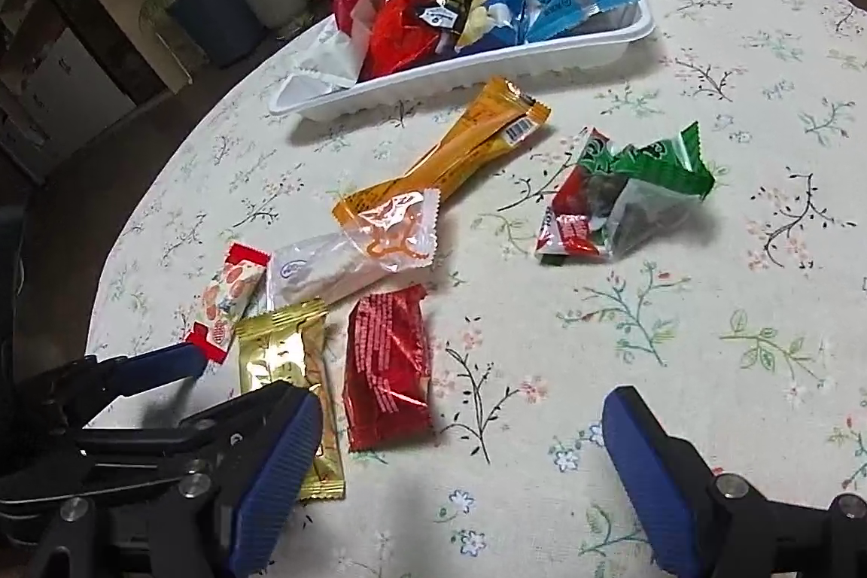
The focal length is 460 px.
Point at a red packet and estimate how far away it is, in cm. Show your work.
Location: (388, 363)
Edges: (346, 368), (430, 367)
Apparent size = √((430 − 346)² + (368 − 367)²) = 84 px
Physical size ≈ 3.2 cm
Distance = focal length × physical size ÷ apparent size = 460 × 3.2 ÷ 84 = 17.5 cm
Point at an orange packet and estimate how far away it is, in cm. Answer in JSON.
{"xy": [501, 115], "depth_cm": 22.6}
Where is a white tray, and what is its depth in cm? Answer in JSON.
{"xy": [447, 74], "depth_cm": 26.5}
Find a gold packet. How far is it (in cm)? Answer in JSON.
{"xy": [279, 342], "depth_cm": 20.0}
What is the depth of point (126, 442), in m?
0.11
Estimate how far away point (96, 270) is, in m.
1.58
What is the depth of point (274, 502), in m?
0.08
